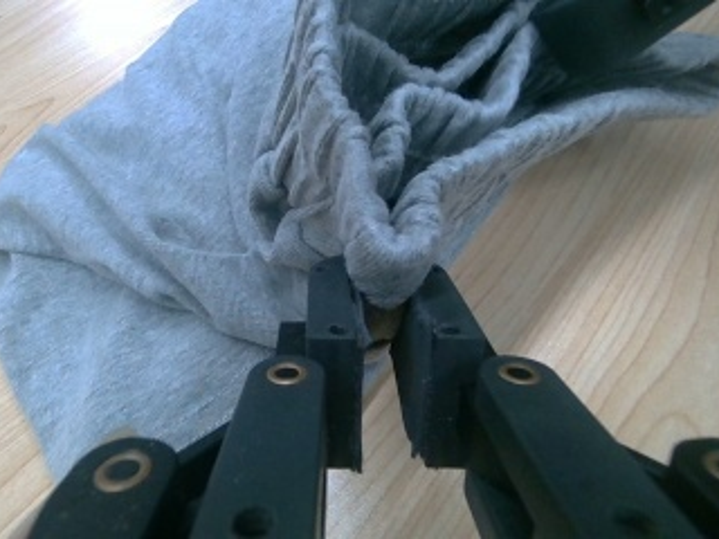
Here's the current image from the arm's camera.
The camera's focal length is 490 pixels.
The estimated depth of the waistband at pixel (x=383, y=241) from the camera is 87 mm.
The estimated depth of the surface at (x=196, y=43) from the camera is 184 mm.
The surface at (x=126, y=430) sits 108 mm from the camera.
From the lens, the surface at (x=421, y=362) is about 81 mm away.
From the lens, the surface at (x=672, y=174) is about 178 mm away.
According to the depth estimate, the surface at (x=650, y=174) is 178 mm from the camera.
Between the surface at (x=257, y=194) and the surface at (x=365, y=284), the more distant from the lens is the surface at (x=257, y=194).
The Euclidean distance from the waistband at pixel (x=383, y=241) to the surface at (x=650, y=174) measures 137 mm.
